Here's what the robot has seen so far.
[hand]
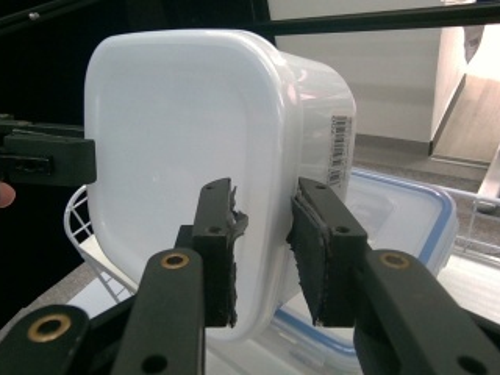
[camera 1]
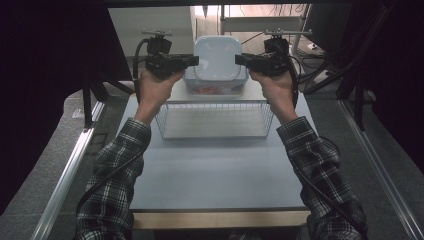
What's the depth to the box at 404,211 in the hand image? From where the picture was taken, the box at 404,211 in the hand image is about 7.8 inches away.
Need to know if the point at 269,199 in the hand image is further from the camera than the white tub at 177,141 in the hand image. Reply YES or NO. NO
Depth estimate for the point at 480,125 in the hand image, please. The point at 480,125 in the hand image sits 67.5 inches from the camera.
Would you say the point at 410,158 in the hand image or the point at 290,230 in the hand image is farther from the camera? Given the point at 410,158 in the hand image and the point at 290,230 in the hand image, the farther one from the lens is the point at 410,158 in the hand image.
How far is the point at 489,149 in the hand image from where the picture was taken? Looking through the camera, the point at 489,149 in the hand image is about 62.1 inches away.
